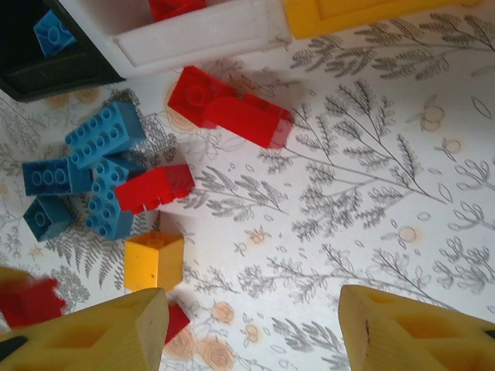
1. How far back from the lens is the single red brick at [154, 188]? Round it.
21 centimeters from the camera.
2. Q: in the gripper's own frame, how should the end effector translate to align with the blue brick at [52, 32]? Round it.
Shift 16 centimeters left and 8 centimeters up.
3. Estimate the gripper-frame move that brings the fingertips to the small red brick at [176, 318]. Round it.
You'd move 6 centimeters left, 13 centimeters down and 11 centimeters forward.
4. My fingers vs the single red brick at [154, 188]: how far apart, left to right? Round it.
7 centimeters left, more or less.
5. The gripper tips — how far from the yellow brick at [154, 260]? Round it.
Roughly 14 centimeters.
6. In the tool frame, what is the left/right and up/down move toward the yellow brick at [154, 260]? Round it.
The alignment correction needed for the yellow brick at [154, 260] in the gripper frame is 7 centimeters left and 7 centimeters down.
